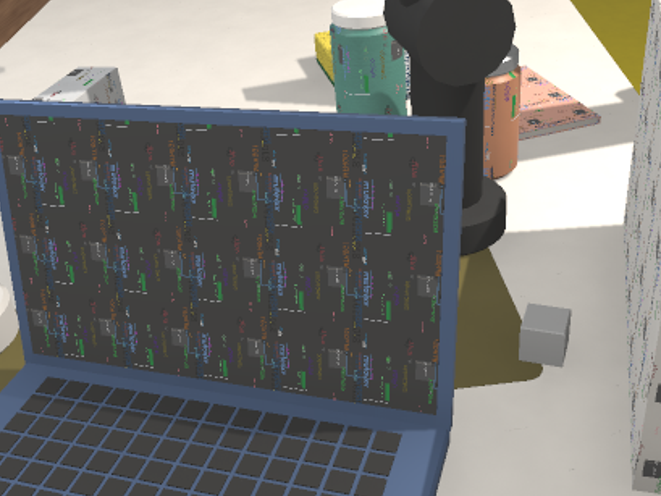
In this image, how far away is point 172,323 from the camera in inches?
22.24

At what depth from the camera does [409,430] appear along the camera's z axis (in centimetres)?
52.7

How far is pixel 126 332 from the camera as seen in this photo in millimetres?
579

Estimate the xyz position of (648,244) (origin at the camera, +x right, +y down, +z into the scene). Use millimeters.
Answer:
(191, -2, 508)

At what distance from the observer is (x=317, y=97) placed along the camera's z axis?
1.04m

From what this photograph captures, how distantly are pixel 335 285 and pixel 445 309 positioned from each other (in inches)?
2.71

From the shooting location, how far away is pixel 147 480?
50.8 centimetres

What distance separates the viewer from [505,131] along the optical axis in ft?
2.59

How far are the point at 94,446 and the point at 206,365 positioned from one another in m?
0.09

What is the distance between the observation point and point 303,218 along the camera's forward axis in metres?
0.51

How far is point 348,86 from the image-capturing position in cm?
87.7

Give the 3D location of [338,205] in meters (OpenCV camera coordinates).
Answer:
(0.005, -0.025, 0.499)

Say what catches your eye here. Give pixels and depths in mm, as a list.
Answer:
- block (545, 335): 573 mm
- jar (366, 58): 853 mm
